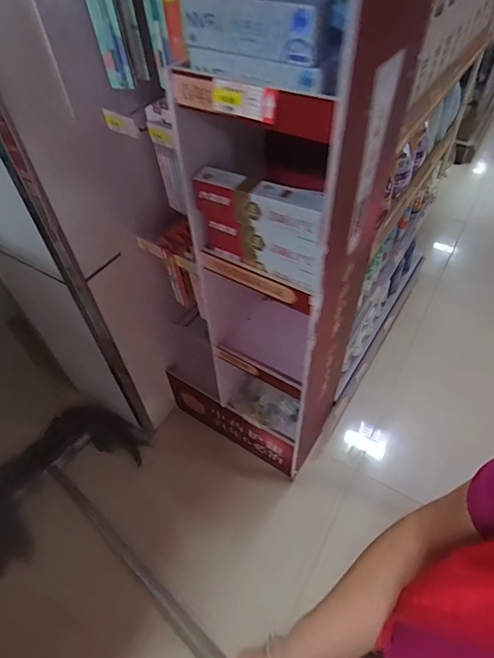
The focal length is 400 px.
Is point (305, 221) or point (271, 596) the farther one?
point (271, 596)

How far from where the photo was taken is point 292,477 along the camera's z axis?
1312 millimetres

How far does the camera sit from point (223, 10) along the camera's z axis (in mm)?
467

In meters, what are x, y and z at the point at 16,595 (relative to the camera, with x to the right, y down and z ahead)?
(-0.644, 0.745, 1.123)

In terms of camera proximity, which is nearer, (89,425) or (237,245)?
(237,245)

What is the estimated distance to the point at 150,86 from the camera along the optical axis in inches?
29.17

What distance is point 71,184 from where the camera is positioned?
2.707 ft

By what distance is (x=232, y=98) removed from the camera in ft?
1.67

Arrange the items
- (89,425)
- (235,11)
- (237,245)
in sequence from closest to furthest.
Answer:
1. (235,11)
2. (237,245)
3. (89,425)

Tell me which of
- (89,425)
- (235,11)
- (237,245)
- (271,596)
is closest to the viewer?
(235,11)

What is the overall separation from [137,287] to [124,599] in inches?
34.00

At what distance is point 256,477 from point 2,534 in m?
0.83

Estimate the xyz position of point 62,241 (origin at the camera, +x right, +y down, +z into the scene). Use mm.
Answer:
(-371, -176, 808)

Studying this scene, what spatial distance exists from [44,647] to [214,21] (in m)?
1.41

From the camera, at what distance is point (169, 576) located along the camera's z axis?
4.135 ft

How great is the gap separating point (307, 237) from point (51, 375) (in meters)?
1.30

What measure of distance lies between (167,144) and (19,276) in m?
0.58

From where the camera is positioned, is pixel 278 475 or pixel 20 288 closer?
pixel 20 288

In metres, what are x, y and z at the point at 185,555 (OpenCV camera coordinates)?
(-0.194, 0.720, 1.277)

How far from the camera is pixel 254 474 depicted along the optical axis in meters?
1.36

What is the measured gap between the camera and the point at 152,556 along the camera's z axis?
126.6cm

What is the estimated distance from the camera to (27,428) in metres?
1.60

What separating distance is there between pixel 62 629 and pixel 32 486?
1.542 feet
